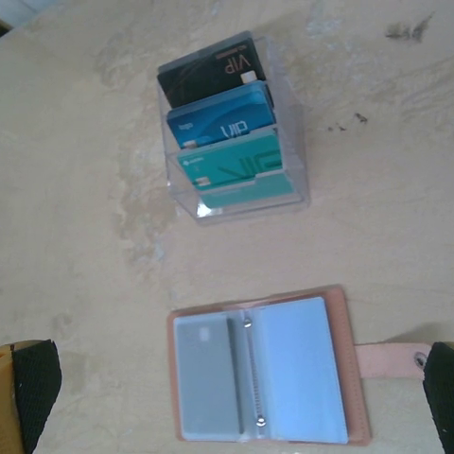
From the wrist camera, does the black VIP credit card at <208, 71> show up left or right of the gripper?
left
Tell me the along-axis distance from the gripper's tips to the black VIP credit card at <208, 71>. In millimetres, please. Leave out the unit.
242
